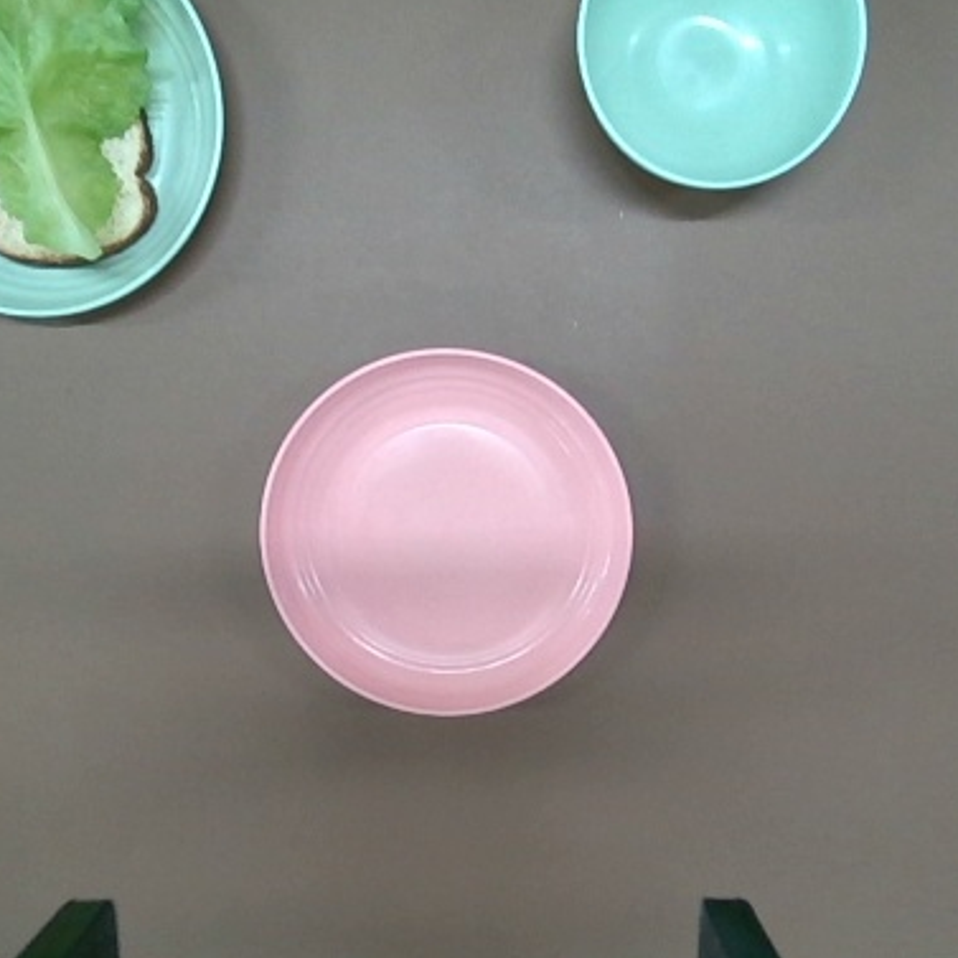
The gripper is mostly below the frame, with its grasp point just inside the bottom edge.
From the end effector fingertips to the pink plate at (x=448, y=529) it is 39 cm.
